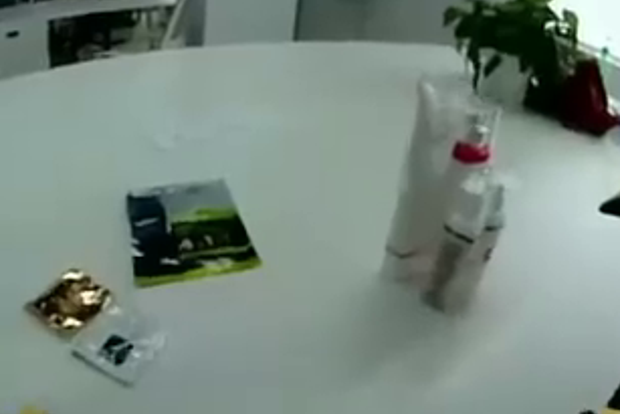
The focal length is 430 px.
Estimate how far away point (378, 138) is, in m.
0.678
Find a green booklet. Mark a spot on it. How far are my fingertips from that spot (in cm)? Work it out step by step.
Where the fingertips would meet: at (311, 389), depth ≈ 12.4 cm
Green booklet: at (190, 231), depth ≈ 42.2 cm
Forward = object depth - fingertip depth = 42.2 - 12.4 = 29.8 cm
Right of the fingertips ≈ -12.9 cm
Down from the fingertips ≈ -4.3 cm
Straight-line distance = sqrt(forward^2 + right^2 + down^2) = sqrt(29.8^2 + (-12.9)^2 + (-4.3)^2) = 32.8 cm
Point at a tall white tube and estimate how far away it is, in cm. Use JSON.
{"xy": [419, 168], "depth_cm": 33.0}
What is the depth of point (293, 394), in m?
0.287
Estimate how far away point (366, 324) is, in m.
0.353
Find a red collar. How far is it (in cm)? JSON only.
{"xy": [471, 152], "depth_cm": 35.3}
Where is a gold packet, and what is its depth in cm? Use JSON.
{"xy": [71, 299], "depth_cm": 32.3}
